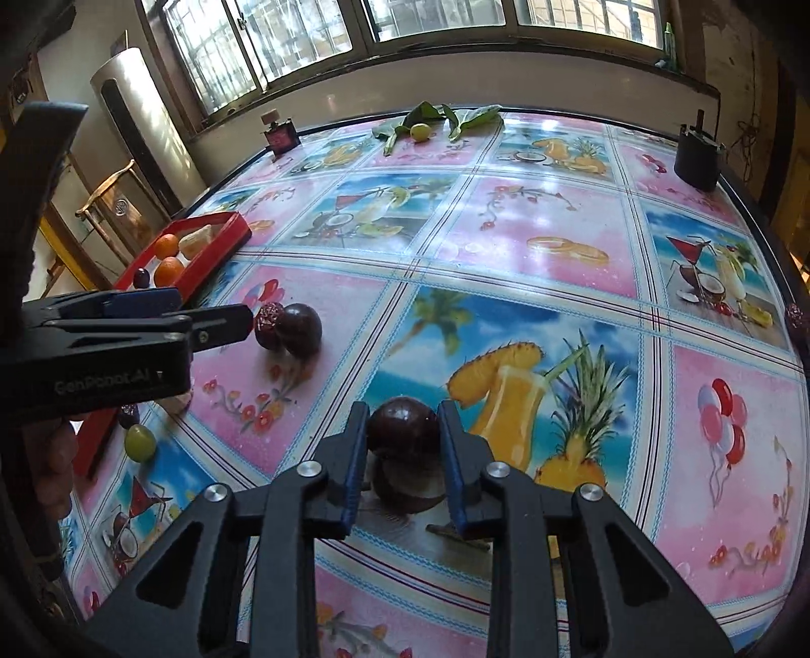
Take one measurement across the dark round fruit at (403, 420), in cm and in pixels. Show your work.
True size ≈ 2.4 cm
Edge pixels: (403, 396), (403, 461)
Apparent size = 461 - 396 = 65 px
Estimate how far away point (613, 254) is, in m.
0.158
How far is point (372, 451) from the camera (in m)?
0.113
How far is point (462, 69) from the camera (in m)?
0.775
